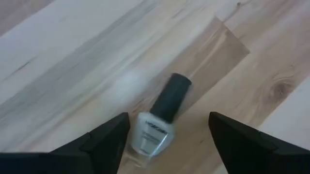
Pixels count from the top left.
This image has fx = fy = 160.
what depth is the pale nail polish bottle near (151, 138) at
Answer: approx. 3.9 inches
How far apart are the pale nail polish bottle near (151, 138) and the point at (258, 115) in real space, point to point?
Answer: approx. 3.2 inches
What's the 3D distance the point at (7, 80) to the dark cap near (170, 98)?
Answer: approx. 4.4 inches
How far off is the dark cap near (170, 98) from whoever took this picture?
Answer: approx. 4.3 inches
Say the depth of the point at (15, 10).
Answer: approx. 4.4 inches
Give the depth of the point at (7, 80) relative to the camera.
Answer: approx. 4.2 inches
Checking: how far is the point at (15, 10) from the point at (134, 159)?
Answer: approx. 5.3 inches
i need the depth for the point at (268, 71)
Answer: approx. 4.7 inches
